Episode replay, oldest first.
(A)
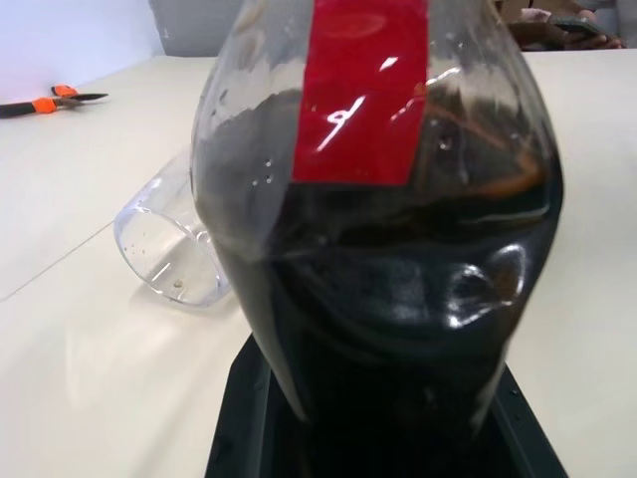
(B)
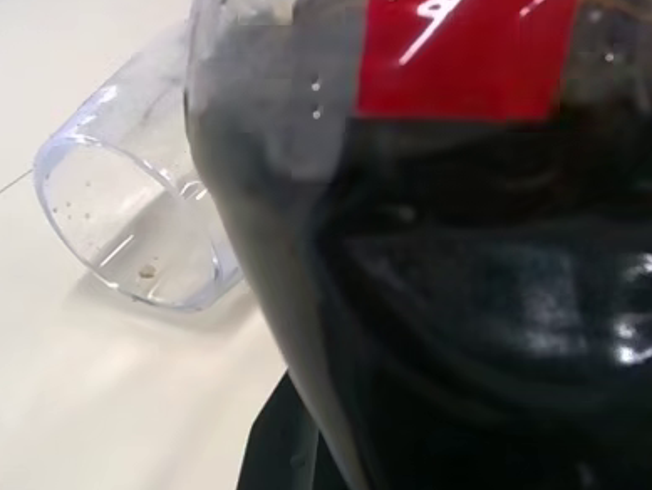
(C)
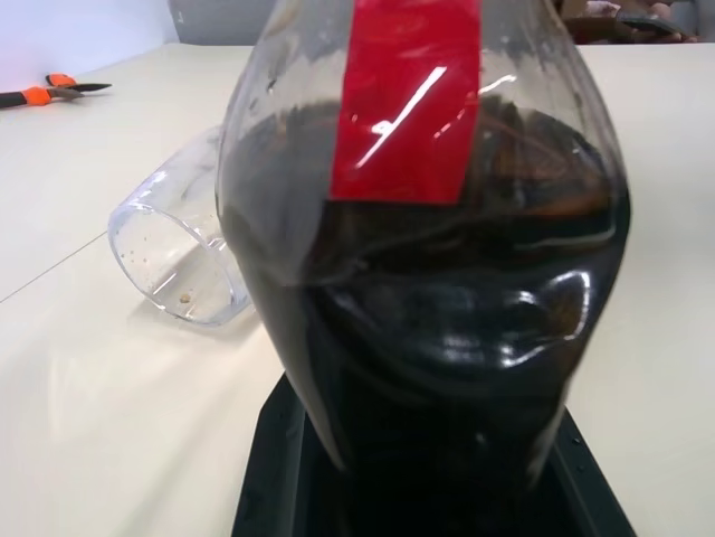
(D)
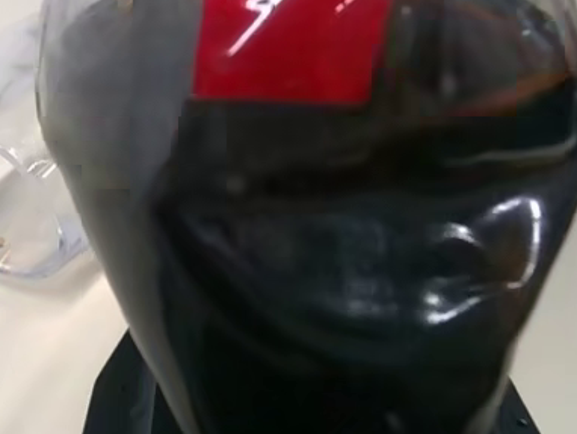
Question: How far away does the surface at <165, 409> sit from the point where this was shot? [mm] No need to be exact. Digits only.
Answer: 62

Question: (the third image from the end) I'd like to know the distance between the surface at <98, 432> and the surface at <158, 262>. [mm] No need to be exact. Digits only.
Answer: 60

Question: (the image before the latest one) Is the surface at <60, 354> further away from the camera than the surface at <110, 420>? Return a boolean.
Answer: True

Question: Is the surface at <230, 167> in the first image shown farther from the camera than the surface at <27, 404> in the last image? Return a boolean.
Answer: False

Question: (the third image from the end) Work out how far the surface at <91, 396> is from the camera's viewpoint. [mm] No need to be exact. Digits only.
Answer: 194

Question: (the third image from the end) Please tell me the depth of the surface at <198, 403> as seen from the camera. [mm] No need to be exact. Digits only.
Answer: 186

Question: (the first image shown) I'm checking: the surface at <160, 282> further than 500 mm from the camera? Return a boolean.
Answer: False

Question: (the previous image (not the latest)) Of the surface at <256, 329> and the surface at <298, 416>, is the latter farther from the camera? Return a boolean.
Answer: False

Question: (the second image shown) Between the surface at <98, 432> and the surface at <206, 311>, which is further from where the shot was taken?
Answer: surface at <206, 311>

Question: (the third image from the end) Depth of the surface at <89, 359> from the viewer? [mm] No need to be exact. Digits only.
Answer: 205

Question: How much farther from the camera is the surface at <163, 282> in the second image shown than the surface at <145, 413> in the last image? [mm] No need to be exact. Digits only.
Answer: 157

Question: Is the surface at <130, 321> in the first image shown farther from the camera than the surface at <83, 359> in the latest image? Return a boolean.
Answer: True

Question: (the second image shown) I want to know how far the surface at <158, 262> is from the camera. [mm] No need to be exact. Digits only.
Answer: 225

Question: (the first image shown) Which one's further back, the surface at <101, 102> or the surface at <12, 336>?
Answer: surface at <101, 102>

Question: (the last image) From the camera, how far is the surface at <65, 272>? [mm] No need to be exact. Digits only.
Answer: 201

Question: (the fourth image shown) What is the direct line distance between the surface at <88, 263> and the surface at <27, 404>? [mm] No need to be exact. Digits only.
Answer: 56

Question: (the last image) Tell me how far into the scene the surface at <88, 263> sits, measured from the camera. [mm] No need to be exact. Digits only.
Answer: 204

